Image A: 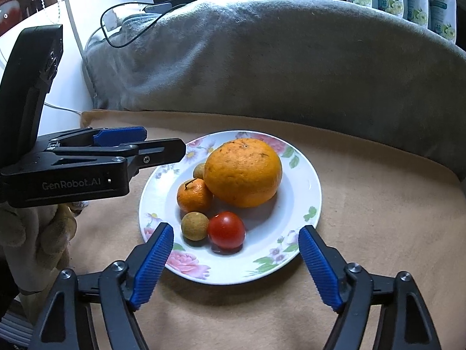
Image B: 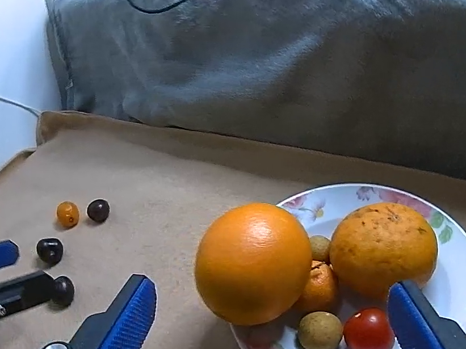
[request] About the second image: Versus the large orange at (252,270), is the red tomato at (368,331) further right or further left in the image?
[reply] Right
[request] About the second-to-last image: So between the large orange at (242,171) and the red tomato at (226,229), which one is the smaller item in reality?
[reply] The red tomato
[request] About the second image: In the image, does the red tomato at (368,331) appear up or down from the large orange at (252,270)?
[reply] Down
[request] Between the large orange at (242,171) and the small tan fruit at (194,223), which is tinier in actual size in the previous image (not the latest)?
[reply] The small tan fruit
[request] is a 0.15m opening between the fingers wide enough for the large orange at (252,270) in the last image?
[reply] Yes
